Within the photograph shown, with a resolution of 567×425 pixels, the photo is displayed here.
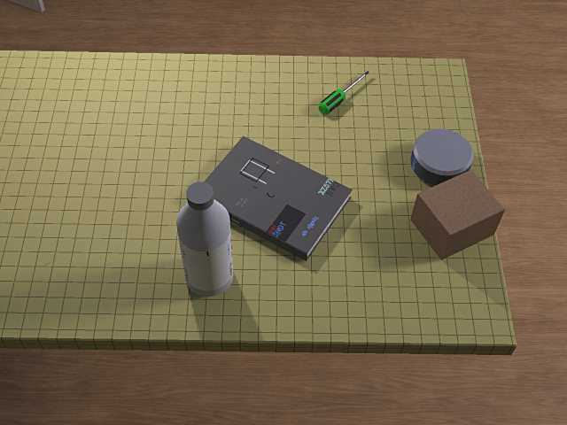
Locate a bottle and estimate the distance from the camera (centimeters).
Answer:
(205, 242), 89.0 centimeters

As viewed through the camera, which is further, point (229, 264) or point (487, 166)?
point (487, 166)

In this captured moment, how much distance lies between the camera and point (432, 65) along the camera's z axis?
1.240m

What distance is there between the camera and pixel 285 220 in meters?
1.041

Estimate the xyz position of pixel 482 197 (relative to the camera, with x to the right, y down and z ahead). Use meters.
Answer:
(0.260, -0.020, 1.017)

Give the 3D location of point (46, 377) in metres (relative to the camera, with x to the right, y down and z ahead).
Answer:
(-0.494, 0.344, 1.624)

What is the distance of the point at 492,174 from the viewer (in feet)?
6.414

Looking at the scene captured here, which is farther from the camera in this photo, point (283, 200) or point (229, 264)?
point (283, 200)

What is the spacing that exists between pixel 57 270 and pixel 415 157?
50.9cm

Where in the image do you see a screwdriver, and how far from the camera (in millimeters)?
[336,97], 1167 millimeters

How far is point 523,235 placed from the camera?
6.075ft

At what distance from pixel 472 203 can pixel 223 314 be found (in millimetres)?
352

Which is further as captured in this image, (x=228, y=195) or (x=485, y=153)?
(x=485, y=153)

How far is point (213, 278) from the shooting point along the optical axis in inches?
37.74

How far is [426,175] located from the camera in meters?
1.090

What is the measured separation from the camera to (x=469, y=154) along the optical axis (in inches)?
42.97

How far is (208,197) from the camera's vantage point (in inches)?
33.83

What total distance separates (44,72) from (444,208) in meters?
0.652

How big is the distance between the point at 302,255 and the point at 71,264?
11.90 inches
